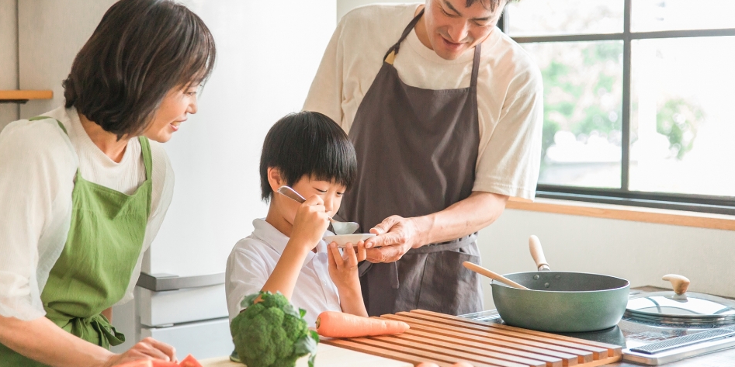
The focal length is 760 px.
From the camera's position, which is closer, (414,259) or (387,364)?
(387,364)

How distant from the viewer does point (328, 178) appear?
1.57 m

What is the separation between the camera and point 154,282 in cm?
231

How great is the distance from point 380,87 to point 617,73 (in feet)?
4.91

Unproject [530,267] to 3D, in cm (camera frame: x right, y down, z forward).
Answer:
(64, 33, 298)

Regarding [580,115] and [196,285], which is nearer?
[196,285]

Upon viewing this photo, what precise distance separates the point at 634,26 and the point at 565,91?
1.30 feet

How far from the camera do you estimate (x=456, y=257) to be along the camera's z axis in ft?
5.74

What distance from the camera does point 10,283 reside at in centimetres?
108

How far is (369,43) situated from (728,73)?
1.48 m

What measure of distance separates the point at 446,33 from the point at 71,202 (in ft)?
2.76

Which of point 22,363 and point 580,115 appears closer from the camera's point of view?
point 22,363

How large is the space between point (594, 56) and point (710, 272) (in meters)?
0.99

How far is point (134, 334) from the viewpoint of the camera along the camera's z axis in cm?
241

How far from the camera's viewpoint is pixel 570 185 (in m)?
3.12

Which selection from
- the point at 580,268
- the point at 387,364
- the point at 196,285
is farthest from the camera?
the point at 580,268

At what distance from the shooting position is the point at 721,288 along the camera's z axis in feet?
7.99

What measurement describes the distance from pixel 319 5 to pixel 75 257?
1643 millimetres

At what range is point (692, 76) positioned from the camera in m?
2.72

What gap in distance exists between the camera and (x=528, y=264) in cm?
298

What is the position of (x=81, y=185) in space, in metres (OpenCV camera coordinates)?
(-0.46, 0.00, 1.22)

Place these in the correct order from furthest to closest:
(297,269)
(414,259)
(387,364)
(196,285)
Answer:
(196,285), (414,259), (297,269), (387,364)

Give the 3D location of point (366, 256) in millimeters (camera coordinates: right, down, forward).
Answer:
(-2, 147, 1529)
